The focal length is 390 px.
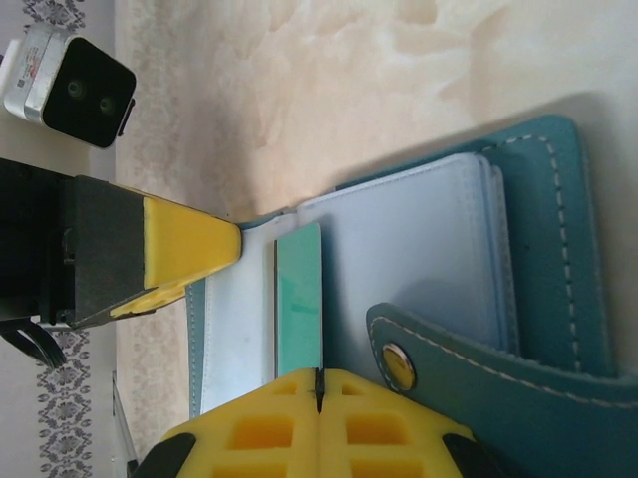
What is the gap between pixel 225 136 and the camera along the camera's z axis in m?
0.197

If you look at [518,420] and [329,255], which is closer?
[518,420]

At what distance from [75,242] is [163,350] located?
197 mm

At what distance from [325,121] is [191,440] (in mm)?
97

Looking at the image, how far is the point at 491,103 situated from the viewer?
7.7 centimetres

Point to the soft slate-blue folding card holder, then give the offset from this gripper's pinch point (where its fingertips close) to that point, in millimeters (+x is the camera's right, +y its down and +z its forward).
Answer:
(543, 189), offset (38, -44, -27)

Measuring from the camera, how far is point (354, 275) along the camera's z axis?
0.338 feet

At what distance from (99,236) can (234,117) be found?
81 millimetres

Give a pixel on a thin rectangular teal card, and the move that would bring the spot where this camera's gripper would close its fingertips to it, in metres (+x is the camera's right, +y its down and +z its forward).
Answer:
(299,299), offset (-0.007, -0.018, 0.025)

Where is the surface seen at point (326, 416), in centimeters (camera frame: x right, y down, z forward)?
(0.1, 3.0, 6.8)

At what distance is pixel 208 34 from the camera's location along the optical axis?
0.214 metres

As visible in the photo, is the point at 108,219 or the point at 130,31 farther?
the point at 130,31

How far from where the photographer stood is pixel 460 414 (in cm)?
6.9

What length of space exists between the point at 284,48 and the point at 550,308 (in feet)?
0.415

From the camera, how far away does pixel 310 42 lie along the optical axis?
130 mm

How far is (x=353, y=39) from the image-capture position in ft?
0.368

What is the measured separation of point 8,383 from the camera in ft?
1.875

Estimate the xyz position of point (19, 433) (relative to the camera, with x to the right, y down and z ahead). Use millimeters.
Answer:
(-456, 290, 591)

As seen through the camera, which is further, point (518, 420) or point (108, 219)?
point (108, 219)
